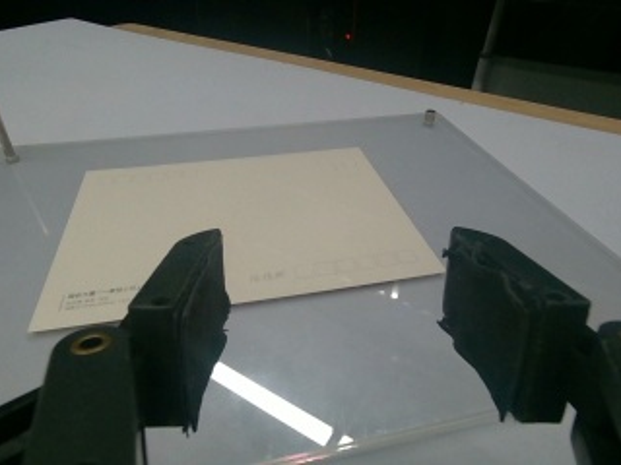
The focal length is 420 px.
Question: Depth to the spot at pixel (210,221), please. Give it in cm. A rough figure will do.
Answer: Roughly 23 centimeters from the viewpoint.

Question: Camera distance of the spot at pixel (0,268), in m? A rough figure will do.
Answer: The depth is 0.19 meters.

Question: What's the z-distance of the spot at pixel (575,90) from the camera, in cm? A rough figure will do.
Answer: It's about 148 centimeters away.

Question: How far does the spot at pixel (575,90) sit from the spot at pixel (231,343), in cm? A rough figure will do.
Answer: My estimate is 171 centimeters.

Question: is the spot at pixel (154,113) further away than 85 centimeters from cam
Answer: No.

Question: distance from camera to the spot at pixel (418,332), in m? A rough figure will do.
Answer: Somewhere near 0.18 meters.

